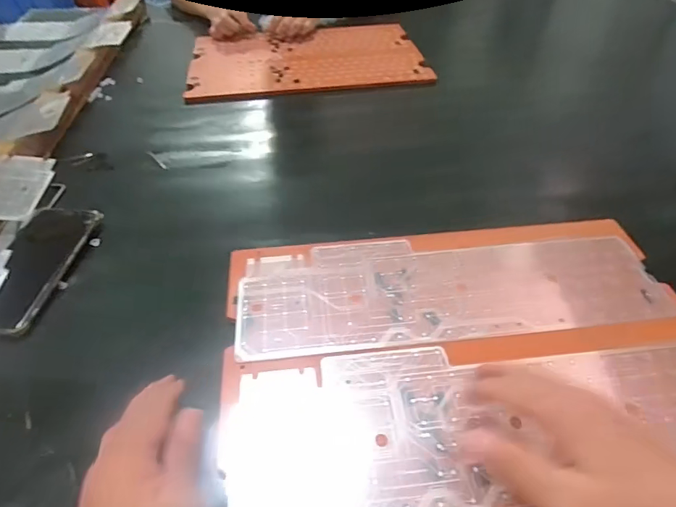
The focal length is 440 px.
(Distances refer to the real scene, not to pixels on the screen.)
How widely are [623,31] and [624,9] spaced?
8.5 cm

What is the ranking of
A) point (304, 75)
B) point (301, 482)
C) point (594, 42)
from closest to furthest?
point (301, 482), point (304, 75), point (594, 42)

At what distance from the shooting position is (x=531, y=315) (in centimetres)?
41.2

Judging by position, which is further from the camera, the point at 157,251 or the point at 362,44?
the point at 362,44

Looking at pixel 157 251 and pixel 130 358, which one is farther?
pixel 157 251

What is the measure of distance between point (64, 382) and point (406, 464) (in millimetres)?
300

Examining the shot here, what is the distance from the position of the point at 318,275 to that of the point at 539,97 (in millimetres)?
2472

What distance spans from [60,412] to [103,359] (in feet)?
0.194

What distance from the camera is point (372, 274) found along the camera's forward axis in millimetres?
448

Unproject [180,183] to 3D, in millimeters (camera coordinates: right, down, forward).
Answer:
(-204, -90, 572)

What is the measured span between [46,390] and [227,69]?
608mm

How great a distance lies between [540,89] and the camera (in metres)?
2.441

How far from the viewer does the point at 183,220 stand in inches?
20.78

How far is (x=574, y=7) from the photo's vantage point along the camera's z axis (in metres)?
2.025

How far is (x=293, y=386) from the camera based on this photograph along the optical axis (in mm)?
363

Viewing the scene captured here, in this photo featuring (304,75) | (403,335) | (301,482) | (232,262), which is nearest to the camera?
(301,482)

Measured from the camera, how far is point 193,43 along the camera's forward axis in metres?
0.897

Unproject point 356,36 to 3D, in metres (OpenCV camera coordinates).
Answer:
(0.038, -0.441, 0.900)

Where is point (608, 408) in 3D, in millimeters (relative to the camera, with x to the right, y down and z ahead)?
(159, 92, 261)

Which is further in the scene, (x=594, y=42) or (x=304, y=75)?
(x=594, y=42)

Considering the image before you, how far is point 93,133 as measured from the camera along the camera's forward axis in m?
0.670

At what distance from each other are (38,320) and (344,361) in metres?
0.295

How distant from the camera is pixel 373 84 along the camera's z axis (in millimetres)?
769
